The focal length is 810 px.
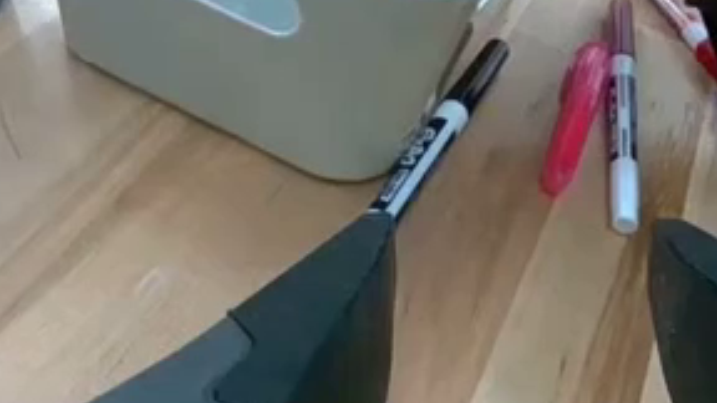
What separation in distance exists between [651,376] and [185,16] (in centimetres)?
18.2

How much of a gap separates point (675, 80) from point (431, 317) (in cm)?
20.0

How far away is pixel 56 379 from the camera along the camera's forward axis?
0.22m

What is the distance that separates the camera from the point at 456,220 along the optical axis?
28.4 cm

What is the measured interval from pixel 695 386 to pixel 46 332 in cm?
18.1

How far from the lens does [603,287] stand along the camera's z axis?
27.6 centimetres

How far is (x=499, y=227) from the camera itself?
28.5cm

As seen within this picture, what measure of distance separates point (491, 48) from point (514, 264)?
103 millimetres

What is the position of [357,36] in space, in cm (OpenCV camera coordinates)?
(0.0, -4.4, 21.2)

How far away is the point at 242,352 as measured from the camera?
70mm

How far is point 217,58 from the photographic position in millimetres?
246

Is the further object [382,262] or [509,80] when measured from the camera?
[509,80]

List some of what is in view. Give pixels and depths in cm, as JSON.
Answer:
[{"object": "black marker", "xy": [439, 130], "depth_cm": 28.7}, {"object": "pink marker", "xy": [571, 123], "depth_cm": 31.3}, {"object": "white marker", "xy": [621, 138], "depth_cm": 30.9}]

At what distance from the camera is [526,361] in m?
0.25

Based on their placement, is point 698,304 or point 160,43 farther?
point 160,43

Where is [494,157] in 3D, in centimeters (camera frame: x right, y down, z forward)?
(5.3, -1.7, 31.0)

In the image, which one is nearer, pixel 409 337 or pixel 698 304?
pixel 698 304

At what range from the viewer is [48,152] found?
0.26 m
